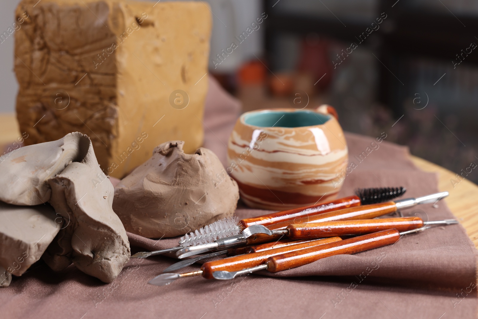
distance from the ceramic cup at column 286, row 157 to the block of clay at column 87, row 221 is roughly 14.7 cm
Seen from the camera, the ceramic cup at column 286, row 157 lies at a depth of 44.8 cm.
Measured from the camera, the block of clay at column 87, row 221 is 36.6 cm away.
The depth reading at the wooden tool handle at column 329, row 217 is 41.6 cm.
